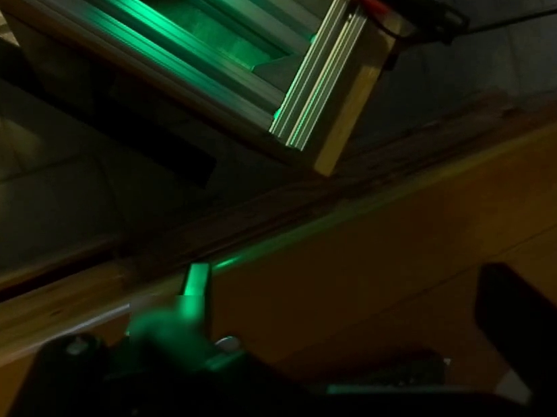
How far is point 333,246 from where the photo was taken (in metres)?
0.376

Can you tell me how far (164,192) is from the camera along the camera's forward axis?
1220 mm

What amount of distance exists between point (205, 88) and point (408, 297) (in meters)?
0.240

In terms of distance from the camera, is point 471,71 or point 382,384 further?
point 471,71

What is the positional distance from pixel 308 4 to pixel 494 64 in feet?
3.652

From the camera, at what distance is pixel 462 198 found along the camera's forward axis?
41.3 cm

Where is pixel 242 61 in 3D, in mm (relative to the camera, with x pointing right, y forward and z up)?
(-32, 432, 128)

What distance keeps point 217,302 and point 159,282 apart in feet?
0.142

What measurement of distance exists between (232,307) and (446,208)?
7.55 inches

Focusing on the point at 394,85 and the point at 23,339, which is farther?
the point at 394,85

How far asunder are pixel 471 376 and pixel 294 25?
339mm

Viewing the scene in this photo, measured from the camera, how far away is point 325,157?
1.586 feet

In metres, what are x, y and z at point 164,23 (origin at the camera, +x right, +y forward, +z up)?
(-0.095, 0.411, 0.154)

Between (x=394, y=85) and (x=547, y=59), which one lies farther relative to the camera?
(x=547, y=59)

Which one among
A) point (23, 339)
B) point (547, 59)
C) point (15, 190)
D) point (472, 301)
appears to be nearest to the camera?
point (23, 339)

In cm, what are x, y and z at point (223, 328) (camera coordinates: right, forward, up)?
(-4.0, 35.1, -8.6)

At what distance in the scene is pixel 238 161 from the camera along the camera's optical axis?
1255 millimetres

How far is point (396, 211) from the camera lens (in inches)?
15.48

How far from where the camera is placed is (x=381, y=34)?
48.8cm

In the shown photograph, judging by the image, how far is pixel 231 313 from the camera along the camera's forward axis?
0.352 m

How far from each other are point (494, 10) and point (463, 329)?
4.012ft

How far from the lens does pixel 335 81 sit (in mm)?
442

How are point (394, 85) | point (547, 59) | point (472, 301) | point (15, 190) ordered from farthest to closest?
point (547, 59) → point (394, 85) → point (15, 190) → point (472, 301)
